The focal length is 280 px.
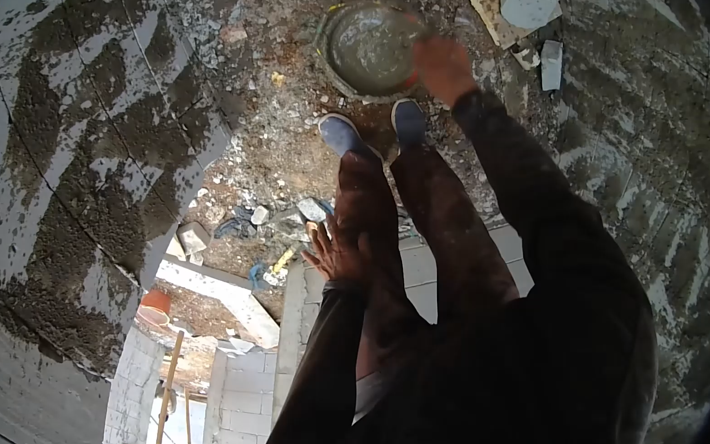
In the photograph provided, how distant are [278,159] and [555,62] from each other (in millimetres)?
1033

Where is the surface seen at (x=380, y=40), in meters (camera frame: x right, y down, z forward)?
(0.072, -0.458, 0.601)

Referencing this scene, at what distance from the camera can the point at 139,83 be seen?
1.453 feet

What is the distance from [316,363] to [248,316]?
4.837ft

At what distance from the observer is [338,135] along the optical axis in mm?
870

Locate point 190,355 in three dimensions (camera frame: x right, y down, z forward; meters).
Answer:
(-1.723, 1.475, 2.374)

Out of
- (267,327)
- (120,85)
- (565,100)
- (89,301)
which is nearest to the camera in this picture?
(89,301)

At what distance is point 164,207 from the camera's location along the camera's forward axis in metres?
0.518

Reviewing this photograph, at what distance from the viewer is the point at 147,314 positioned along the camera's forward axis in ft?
4.672

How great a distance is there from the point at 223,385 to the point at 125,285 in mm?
2156

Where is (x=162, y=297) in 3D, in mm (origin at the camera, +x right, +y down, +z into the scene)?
(-1258, 527, 1483)

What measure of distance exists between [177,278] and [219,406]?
1325 millimetres

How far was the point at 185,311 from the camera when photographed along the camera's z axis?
1.682m

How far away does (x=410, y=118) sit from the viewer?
2.812 ft

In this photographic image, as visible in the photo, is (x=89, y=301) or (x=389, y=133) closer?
(x=89, y=301)

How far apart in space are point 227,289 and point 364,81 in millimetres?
1271

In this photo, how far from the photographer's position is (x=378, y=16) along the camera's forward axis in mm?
549

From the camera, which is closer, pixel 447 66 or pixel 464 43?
pixel 447 66

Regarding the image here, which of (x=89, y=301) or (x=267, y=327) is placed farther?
(x=267, y=327)

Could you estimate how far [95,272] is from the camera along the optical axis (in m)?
0.310

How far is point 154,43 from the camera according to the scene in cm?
47.0

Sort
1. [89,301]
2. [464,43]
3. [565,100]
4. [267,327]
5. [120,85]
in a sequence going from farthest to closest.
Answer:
[267,327], [565,100], [464,43], [120,85], [89,301]

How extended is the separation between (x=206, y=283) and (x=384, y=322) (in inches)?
47.12
